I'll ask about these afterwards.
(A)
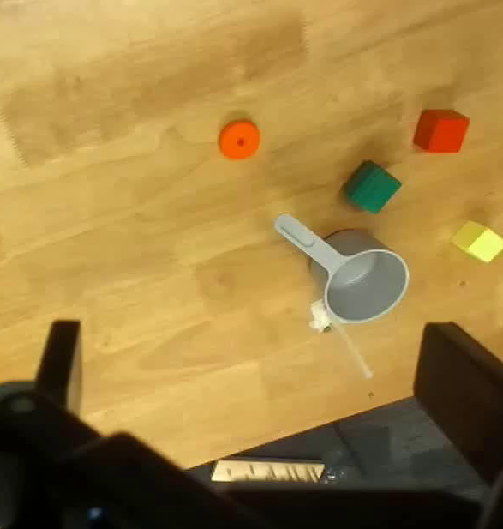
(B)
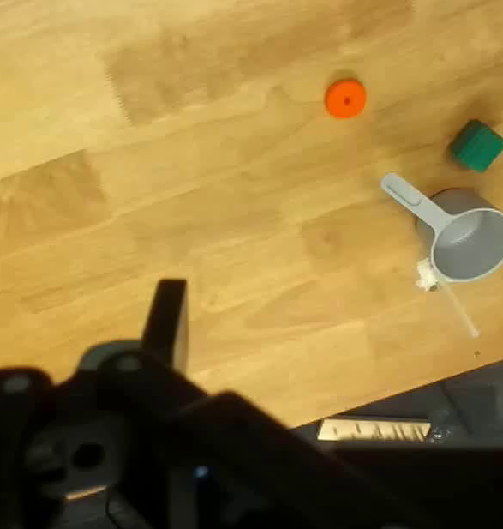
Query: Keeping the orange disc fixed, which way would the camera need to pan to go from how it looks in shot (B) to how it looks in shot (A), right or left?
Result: right
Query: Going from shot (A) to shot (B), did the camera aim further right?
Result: no
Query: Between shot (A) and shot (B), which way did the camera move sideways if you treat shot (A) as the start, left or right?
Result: left
